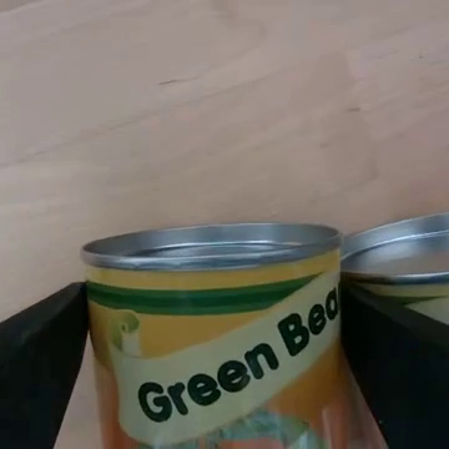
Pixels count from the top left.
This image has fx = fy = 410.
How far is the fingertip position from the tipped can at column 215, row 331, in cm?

3.4 centimetres

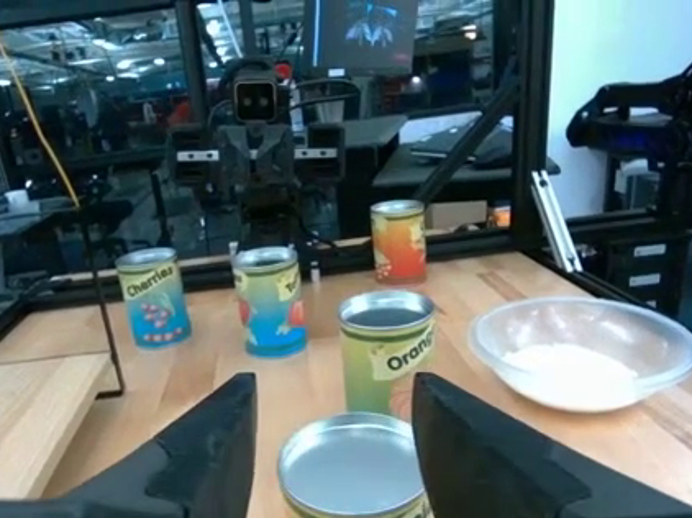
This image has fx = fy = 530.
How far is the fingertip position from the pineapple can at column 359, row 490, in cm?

11.3 centimetres

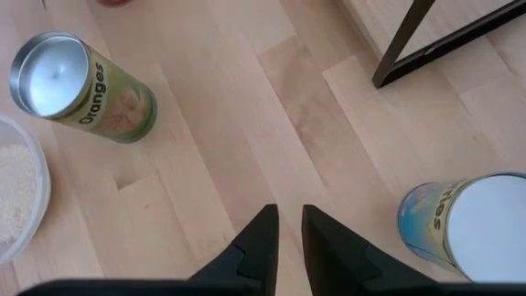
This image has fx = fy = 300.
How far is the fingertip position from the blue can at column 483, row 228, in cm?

12.0 centimetres

